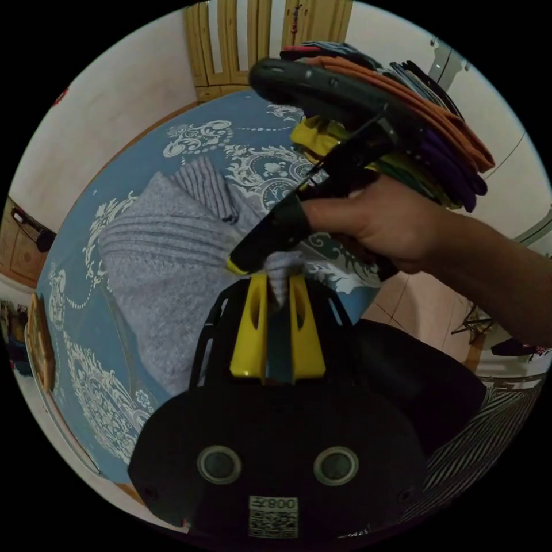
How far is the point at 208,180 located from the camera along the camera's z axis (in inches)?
10.88

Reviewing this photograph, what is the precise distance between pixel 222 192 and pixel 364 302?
13.34 inches

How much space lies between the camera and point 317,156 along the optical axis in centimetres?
32.0

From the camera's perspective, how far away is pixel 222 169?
32.6 cm

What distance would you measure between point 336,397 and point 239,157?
47.9 centimetres

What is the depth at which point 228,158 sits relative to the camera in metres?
0.337

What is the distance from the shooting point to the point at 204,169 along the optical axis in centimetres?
27.9

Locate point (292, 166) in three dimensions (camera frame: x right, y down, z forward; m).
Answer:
(0.035, -0.279, 0.335)

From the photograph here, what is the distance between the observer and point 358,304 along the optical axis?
266 millimetres

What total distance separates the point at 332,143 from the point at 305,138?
0.214ft

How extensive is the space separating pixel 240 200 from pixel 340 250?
21.7 cm

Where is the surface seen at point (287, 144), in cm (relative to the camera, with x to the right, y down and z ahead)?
(2.4, -38.6, 36.1)

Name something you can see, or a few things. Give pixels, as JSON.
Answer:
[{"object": "gray long sleeve sweater", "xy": [167, 253]}, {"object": "blue patterned bedspread", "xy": [80, 345]}]

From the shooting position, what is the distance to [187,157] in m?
0.339

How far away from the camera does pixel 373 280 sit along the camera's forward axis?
27.6cm
